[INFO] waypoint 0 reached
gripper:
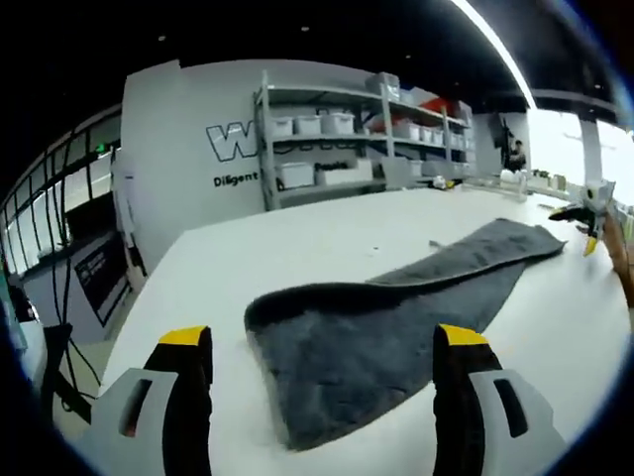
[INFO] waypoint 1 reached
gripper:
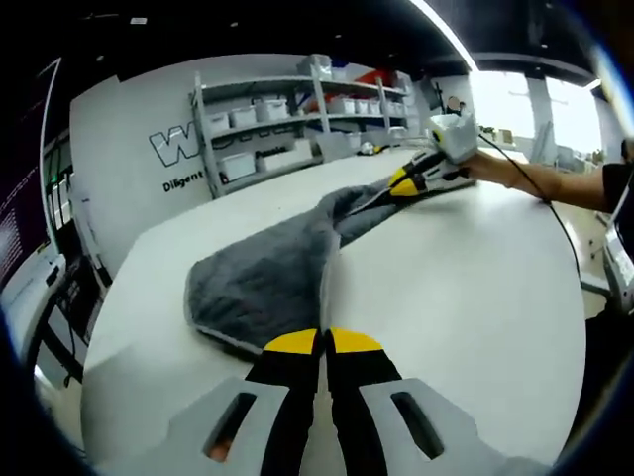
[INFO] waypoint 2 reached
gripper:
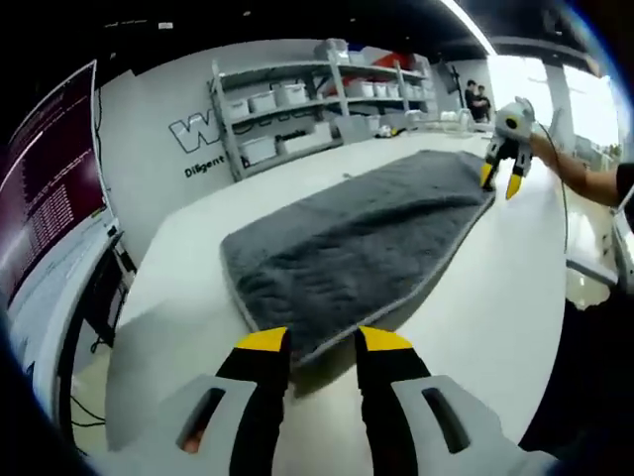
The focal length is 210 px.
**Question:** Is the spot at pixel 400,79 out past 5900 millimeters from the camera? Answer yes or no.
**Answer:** no

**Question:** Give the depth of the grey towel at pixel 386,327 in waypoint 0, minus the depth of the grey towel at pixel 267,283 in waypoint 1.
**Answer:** -32 millimeters

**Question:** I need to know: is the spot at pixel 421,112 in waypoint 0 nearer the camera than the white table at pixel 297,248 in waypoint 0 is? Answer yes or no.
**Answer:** no

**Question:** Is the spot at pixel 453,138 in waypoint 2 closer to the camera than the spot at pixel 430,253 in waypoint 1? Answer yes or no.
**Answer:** no

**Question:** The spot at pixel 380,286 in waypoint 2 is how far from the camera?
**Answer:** roughly 178 millimeters

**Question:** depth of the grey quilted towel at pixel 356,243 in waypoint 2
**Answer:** roughly 245 millimeters

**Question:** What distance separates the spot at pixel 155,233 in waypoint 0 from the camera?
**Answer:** roughly 1833 millimeters

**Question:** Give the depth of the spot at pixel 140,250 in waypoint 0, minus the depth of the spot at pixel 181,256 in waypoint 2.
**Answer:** 1389 millimeters

